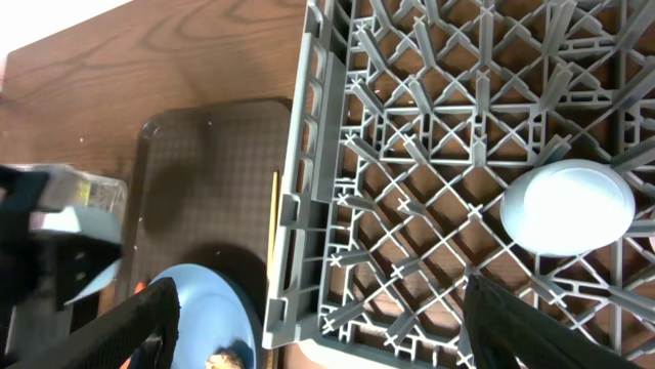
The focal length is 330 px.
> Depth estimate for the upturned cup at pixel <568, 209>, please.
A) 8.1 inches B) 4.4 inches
A
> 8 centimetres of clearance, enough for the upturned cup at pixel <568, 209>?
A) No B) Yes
B
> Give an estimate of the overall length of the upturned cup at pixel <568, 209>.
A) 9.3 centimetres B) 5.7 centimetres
A
